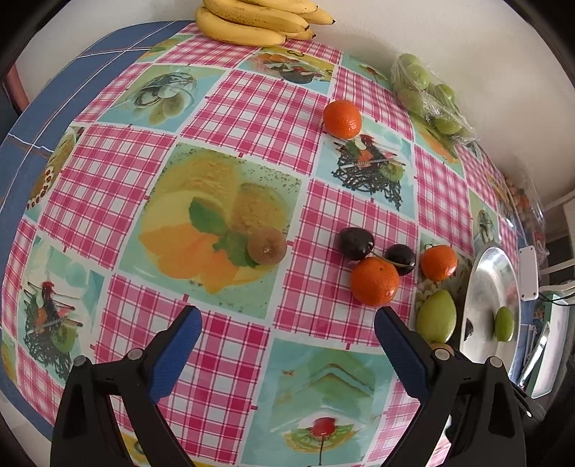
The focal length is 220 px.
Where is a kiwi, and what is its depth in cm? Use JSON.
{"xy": [266, 242], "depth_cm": 13.5}
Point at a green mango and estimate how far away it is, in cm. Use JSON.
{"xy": [436, 320], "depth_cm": 14.4}
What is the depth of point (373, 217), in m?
0.19
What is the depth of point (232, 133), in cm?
17.4
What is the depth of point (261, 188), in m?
0.17
